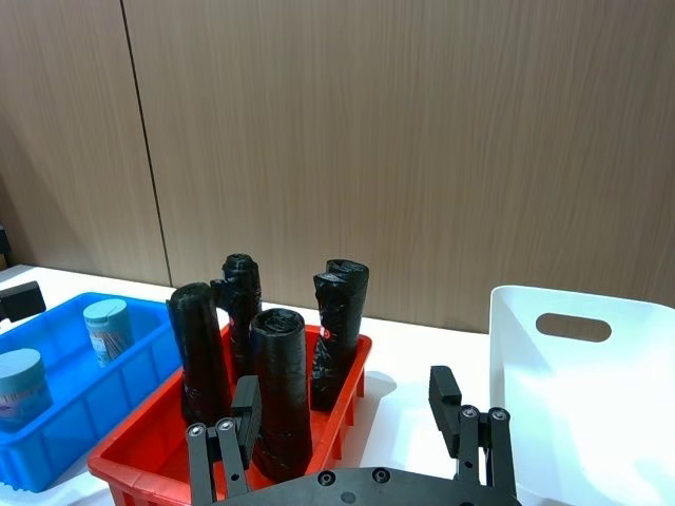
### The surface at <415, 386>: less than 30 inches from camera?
yes

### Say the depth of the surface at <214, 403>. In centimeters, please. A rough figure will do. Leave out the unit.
40

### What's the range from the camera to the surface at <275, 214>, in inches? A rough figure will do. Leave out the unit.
26

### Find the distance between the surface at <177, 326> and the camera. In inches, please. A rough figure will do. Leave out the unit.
15

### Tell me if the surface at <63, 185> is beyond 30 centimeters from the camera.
yes

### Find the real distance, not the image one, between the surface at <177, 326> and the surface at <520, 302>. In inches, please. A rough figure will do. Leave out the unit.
15

